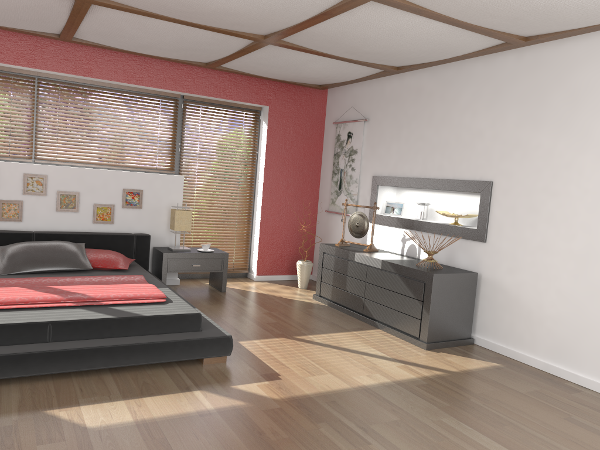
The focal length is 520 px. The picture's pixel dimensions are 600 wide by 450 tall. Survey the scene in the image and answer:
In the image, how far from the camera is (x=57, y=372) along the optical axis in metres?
2.93

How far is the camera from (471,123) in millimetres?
4499

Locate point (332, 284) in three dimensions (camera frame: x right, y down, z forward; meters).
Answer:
(0.33, 0.61, 5.30)

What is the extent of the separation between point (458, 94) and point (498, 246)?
4.67ft

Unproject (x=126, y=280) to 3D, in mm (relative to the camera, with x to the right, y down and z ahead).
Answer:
(-1386, 443, 4159)

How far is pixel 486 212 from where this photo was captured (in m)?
4.32

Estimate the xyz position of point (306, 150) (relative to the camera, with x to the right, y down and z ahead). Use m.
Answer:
(0.08, -0.93, 6.48)

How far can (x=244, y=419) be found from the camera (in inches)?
105

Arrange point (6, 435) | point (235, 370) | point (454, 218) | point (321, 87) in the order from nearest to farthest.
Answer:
point (6, 435) < point (235, 370) < point (454, 218) < point (321, 87)

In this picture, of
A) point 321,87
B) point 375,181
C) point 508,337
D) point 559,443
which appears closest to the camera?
point 559,443

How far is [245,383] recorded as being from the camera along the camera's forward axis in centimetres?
313

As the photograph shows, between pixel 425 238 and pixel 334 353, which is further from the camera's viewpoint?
pixel 425 238

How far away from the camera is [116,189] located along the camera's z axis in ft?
17.4

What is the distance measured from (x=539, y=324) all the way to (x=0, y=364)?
3564 millimetres

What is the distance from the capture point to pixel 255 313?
480cm

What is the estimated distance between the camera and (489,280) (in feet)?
14.1

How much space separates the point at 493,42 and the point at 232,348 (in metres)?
2.91

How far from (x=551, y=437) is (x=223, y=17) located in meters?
3.28

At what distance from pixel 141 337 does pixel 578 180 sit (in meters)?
3.14

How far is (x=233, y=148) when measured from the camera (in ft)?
20.3

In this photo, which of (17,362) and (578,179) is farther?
(578,179)

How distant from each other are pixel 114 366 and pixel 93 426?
0.64m
